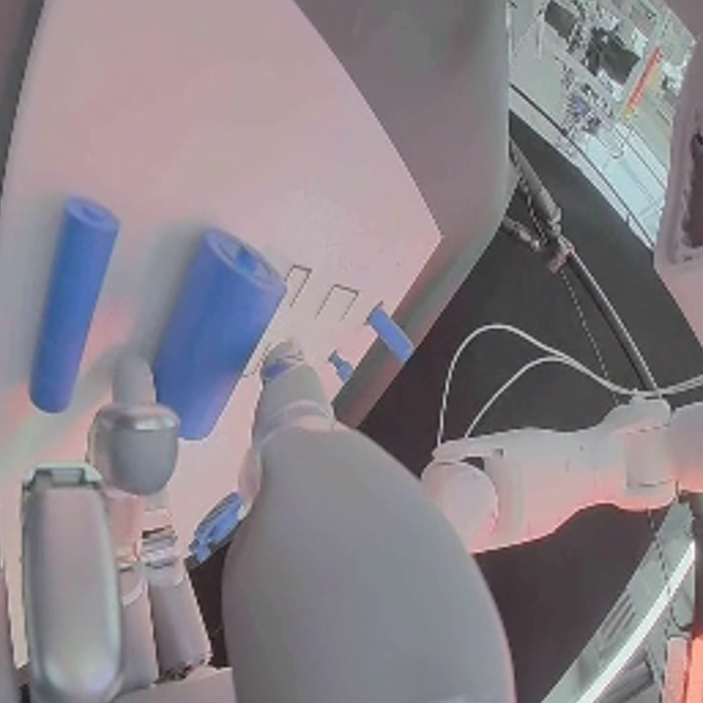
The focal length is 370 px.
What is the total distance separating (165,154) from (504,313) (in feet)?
2.514

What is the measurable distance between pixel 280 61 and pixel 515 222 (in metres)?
0.770

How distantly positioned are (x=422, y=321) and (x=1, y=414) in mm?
583

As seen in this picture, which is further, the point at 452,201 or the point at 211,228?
the point at 452,201

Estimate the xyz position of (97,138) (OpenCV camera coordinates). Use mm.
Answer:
(-56, -45, 71)

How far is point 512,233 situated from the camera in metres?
0.770

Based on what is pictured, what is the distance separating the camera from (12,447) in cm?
8.5

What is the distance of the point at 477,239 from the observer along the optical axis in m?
0.599

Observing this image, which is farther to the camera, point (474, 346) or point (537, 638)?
point (537, 638)

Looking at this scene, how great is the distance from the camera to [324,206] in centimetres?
17.7

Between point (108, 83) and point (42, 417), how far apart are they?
0.293ft

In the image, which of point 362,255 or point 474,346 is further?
point 474,346

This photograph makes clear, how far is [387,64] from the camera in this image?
0.511 ft

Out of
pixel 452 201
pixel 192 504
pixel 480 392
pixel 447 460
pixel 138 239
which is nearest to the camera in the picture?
pixel 138 239

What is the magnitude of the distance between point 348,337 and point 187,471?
0.517ft

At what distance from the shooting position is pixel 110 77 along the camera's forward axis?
66mm

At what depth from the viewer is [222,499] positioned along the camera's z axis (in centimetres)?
32.7

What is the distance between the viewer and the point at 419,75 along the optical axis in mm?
184

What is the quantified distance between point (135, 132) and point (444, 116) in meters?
0.209

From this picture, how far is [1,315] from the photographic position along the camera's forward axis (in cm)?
6.6

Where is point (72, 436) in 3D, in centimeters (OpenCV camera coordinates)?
(-10.4, 2.2, 10.9)

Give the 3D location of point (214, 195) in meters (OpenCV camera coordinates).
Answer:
(-0.042, -0.043, 0.115)

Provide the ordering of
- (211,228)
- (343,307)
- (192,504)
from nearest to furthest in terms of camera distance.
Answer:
(211,228), (343,307), (192,504)
